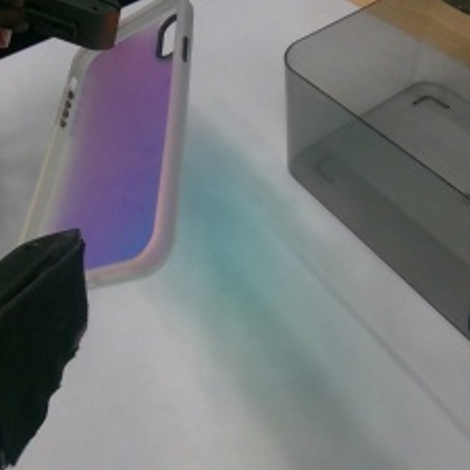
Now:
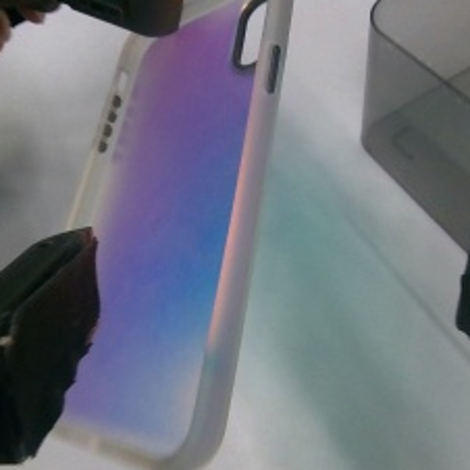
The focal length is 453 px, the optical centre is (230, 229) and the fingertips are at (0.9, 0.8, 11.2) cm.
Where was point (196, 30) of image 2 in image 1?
[127, 45]
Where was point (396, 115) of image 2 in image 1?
[318, 145]
